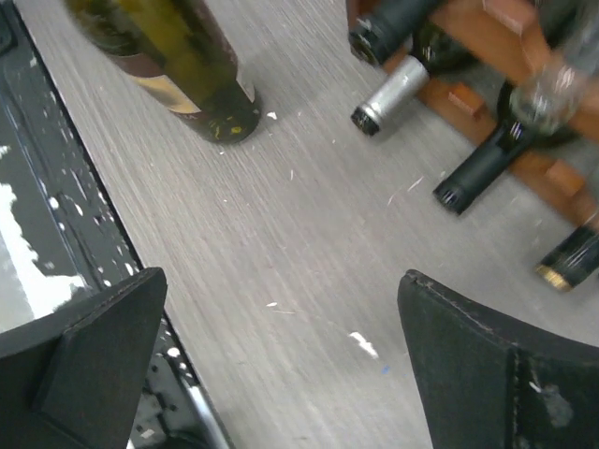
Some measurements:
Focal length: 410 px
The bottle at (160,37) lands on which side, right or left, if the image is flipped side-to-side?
right
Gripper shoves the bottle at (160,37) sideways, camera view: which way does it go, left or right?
left
